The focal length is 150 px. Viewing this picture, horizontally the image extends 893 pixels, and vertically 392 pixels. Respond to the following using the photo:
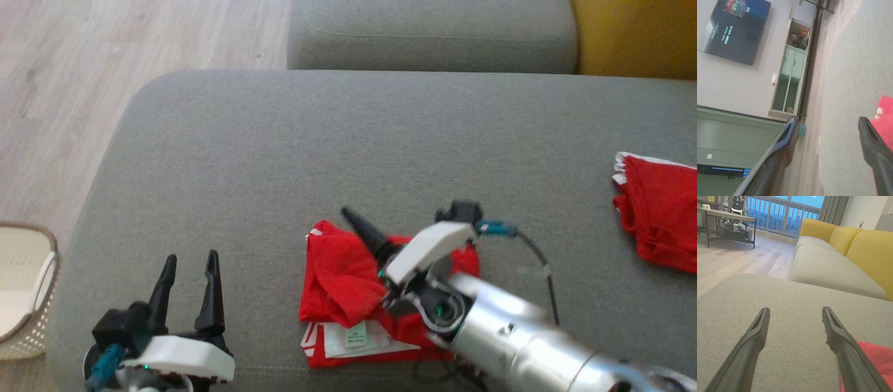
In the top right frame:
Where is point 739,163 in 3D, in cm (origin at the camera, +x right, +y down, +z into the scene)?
(-103.3, 124.2, 297.5)

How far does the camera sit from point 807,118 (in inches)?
84.48

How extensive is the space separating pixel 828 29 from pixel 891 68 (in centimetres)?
210.7

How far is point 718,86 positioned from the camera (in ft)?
7.99

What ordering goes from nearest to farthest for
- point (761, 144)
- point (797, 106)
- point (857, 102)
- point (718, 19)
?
1. point (857, 102)
2. point (797, 106)
3. point (718, 19)
4. point (761, 144)

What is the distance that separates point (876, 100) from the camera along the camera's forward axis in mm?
206

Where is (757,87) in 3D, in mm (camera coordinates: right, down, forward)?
(-562, -150, 2512)

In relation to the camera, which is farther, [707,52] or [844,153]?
[707,52]

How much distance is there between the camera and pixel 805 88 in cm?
262.4

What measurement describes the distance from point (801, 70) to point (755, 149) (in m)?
1.81

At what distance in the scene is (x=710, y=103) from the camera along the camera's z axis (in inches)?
93.91

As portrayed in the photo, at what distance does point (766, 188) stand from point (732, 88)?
2.56 meters

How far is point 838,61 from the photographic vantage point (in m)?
0.43

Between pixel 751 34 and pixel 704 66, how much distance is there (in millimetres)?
849

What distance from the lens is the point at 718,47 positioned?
8.109ft

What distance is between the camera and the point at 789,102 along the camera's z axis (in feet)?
7.59

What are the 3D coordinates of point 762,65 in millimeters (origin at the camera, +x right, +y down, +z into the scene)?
(-510, -523, 2595)

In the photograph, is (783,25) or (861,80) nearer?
(861,80)

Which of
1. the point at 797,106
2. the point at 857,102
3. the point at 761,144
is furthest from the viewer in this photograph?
the point at 761,144

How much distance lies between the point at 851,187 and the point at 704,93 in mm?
2557

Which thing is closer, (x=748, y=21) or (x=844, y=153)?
(x=844, y=153)

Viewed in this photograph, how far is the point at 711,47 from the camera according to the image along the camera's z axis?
8.065 ft

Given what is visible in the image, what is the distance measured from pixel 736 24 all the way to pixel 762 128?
6.030 feet
